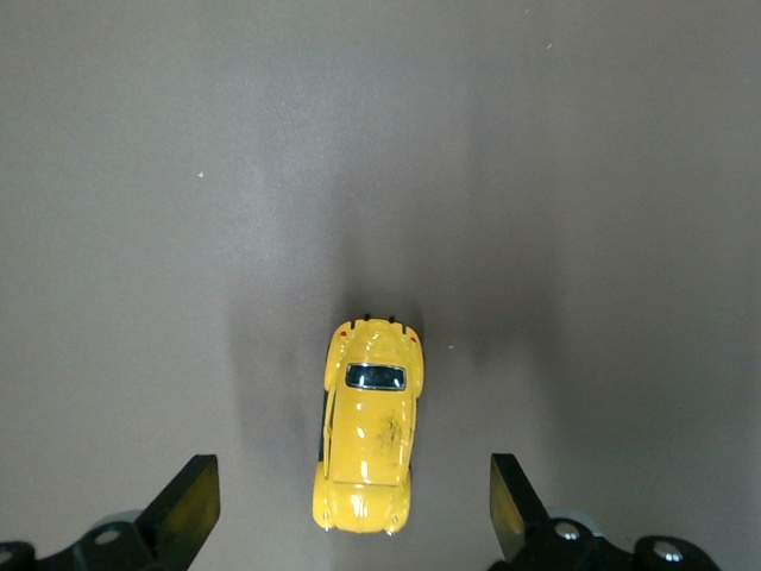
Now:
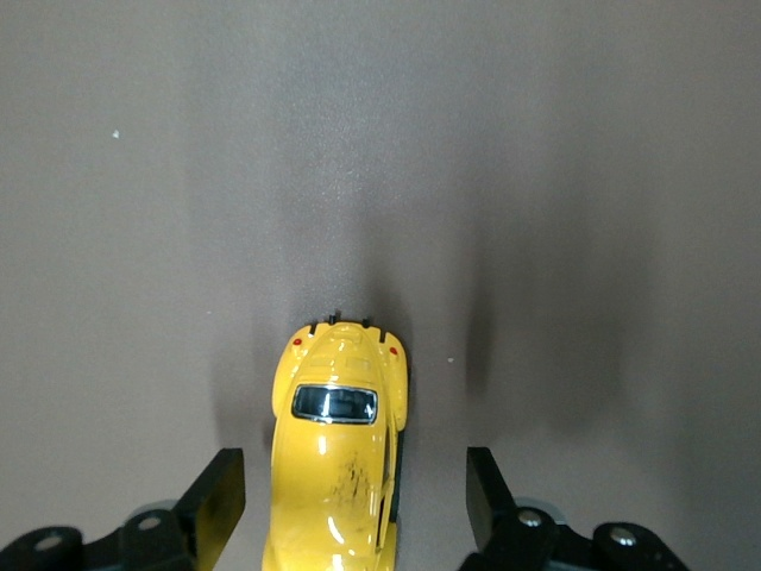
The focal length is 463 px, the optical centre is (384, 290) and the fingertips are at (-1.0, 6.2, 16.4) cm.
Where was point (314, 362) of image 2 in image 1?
[358, 347]
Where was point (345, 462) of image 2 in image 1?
[385, 416]
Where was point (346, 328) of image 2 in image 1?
[378, 323]
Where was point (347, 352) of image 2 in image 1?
[381, 340]
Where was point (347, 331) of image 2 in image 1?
[379, 325]
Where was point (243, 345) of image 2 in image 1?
[296, 337]
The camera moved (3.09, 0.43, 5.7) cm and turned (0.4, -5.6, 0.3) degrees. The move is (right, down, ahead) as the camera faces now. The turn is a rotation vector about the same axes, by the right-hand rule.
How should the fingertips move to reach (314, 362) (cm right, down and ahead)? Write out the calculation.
Same point in image 1: (358, 347)
Lens distortion: small
Corrected for the turn = (358, 347) rotated by (-0.4, 5.6, -0.3) degrees = (404, 350)
Disparity in x = 404 - 314 = 90 px
Pixels from centre = 404 - 384 = 20 px
Depth = (focal length * move right - pixels from centre * move ahead) / disparity = (463 * 3.09 - 20 * 5.7) / 90 = (1430.67 - 114) / 90 = 1316.67 / 90 = 14.6 cm
Right of the camera = (x - centre x) * depth / focal length = (314 - 384) * 14.6 / 463 = -2.2 cm
Down from the camera = (y - centre y) * depth / focal length = (362 - 290) * 14.6 / 463 = 2.3 cm
Offset = (right, down, depth) - fingertips = (-2.2, 2.3, 14.6) - (-1.0, 6.2, 16.4) = (-1.2, -3.9, -1.8) cm
Would the fingertips close on that exact spot? no
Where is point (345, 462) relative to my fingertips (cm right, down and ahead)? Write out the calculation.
Same point in image 1: (385, 416)
Lens distortion: small
Corrected for the turn = (385, 416) rotated by (-0.4, 5.6, -0.3) degrees = (431, 420)
Disparity in x = 431 - 345 = 86 px
Pixels from centre = 431 - 384 = 47 px
Depth = (focal length * move right - pixels from centre * move ahead) / disparity = (463 * 3.09 - 47 * 5.7) / 86 = (1430.67 - 267.9) / 86 = 1162.77 / 86 = 13.5 cm
Right of the camera = (x - centre x) * depth / focal length = (345 - 384) * 13.5 / 463 = -1.1 cm
Down from the camera = (y - centre y) * depth / focal length = (462 - 290) * 13.5 / 463 = 5.0 cm
Offset = (right, down, depth) - fingertips = (-1.1, 5.0, 13.5) - (-1.0, 6.2, 16.4) = (-0.1, -1.2, -2.9) cm
Would the fingertips close on that exact spot? maybe
